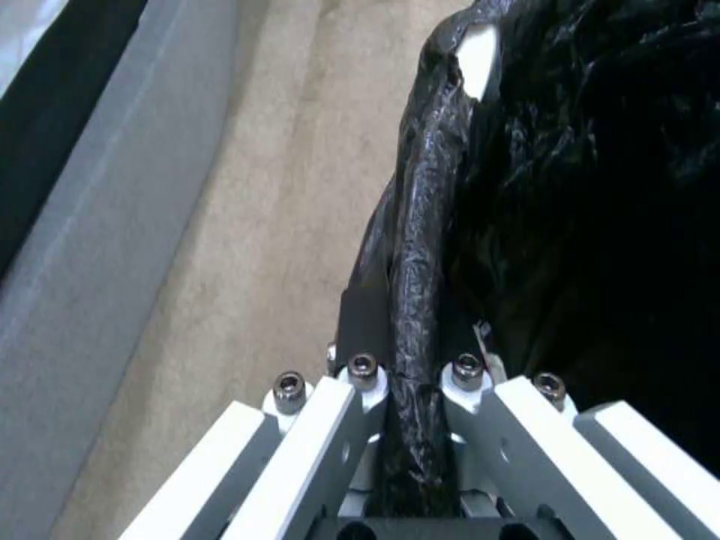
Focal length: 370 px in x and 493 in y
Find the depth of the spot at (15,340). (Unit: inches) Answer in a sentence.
Along the camera's viewing axis, the spot at (15,340) is 12.9 in out.

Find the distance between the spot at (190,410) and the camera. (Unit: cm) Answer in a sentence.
The distance from the camera to the spot at (190,410) is 46.3 cm.

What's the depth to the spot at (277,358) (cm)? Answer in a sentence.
In camera coordinates, the spot at (277,358) has a depth of 48.2 cm.

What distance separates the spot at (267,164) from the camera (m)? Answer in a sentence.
The depth of the spot at (267,164) is 0.617 m.

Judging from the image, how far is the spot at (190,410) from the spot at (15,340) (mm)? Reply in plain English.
Straight-line distance, the spot at (190,410) to the spot at (15,340): 185 mm.

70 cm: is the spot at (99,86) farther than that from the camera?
No.

